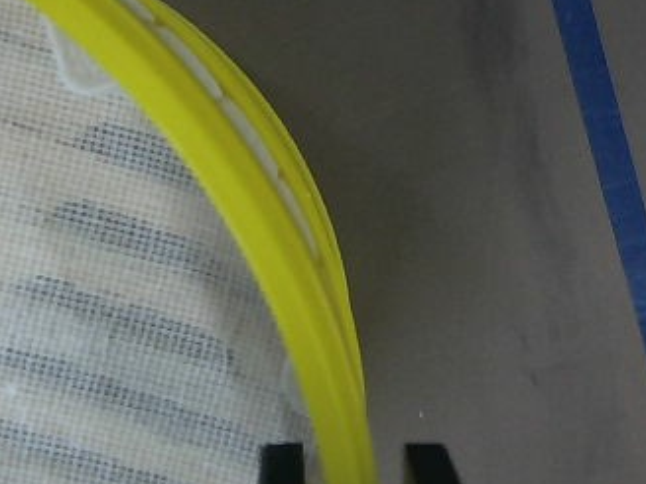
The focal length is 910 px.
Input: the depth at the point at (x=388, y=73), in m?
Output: ~0.240 m
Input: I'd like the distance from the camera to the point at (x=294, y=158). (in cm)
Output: ~22.5 cm
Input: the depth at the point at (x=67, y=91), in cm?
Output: ~14.9 cm
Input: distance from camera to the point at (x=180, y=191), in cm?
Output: ~15.3 cm
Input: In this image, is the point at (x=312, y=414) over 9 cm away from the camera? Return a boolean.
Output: true
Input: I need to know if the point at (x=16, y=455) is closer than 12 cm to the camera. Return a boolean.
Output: false
